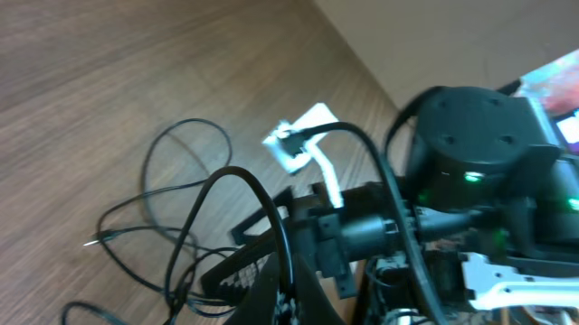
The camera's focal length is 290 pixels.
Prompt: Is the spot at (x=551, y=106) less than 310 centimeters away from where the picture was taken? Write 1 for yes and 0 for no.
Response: 1

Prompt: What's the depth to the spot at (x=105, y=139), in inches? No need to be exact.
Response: 13 inches.

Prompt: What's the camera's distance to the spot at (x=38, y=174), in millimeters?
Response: 276 millimeters.

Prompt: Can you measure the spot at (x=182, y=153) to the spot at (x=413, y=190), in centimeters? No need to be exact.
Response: 29 centimeters.

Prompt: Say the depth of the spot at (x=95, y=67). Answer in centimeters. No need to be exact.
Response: 34 centimeters.

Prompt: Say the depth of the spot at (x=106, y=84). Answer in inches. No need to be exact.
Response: 14 inches.

